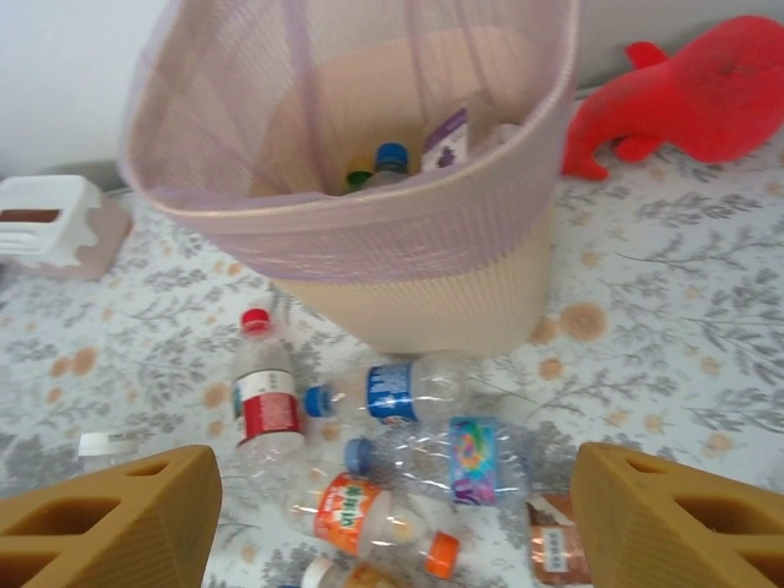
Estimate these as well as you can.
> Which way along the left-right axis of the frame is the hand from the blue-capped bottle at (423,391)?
left
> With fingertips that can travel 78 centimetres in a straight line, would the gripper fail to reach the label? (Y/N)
N
